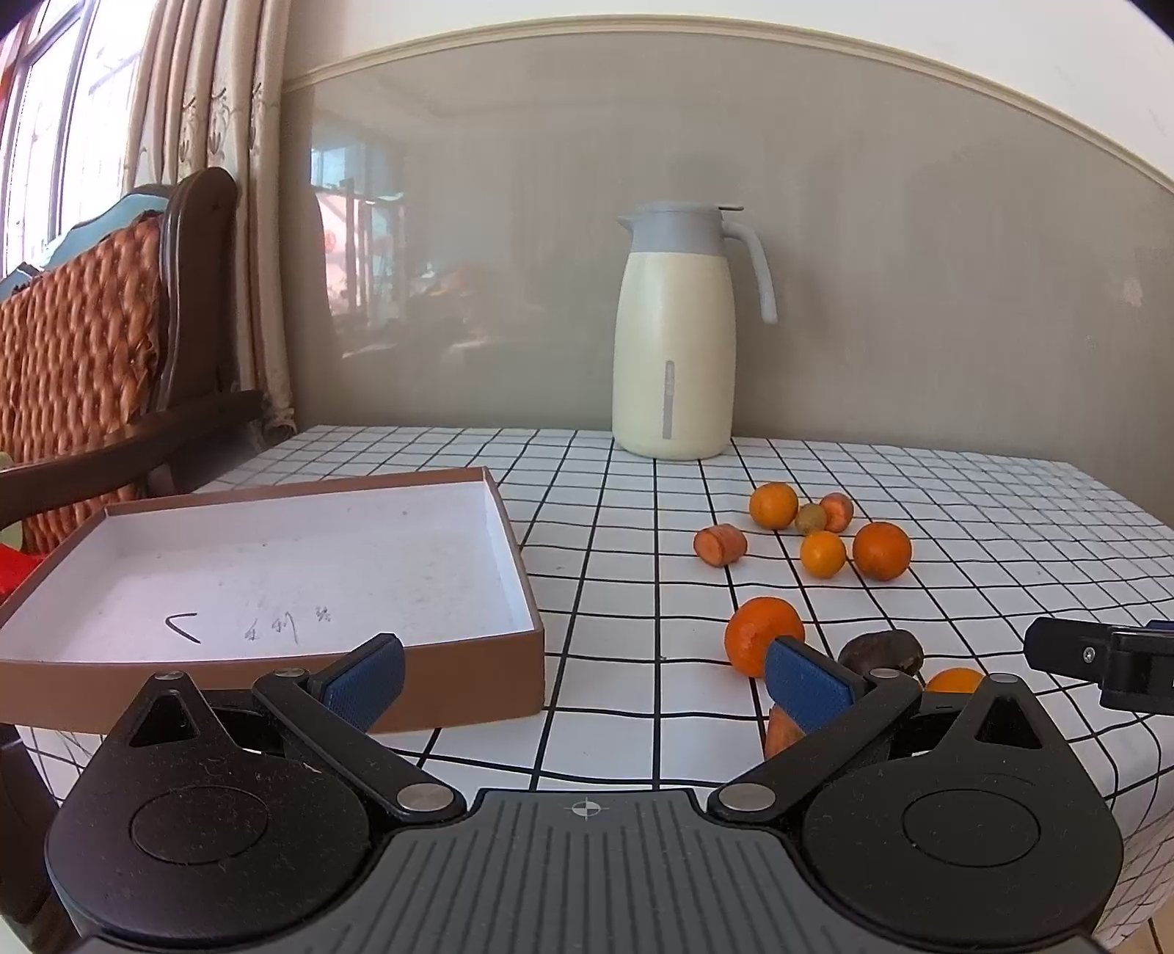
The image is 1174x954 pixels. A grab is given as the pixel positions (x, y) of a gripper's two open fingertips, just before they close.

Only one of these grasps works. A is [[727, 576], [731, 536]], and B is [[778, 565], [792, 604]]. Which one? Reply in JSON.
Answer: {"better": "A", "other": "misses"}

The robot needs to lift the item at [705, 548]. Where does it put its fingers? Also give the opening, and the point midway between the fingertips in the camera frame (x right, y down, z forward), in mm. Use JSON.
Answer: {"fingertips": [[671, 537], [769, 565]], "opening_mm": 70, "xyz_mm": [87, 29, 356]}

